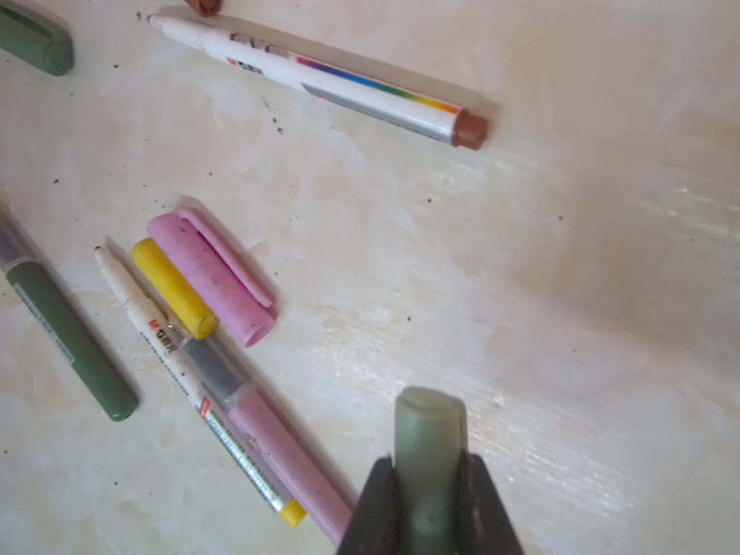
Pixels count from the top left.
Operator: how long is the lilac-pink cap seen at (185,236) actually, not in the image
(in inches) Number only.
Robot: 2.2
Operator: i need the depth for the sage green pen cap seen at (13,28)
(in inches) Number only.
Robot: 7.4
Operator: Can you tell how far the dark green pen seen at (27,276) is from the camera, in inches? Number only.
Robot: 8.0
